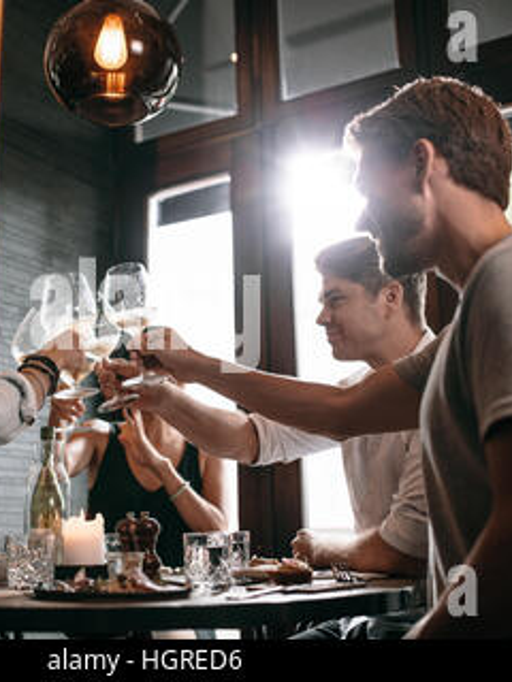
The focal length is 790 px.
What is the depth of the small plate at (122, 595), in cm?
113.0
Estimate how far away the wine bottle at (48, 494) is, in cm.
163.1
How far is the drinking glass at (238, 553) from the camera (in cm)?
153.6
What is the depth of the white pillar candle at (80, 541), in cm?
145.4
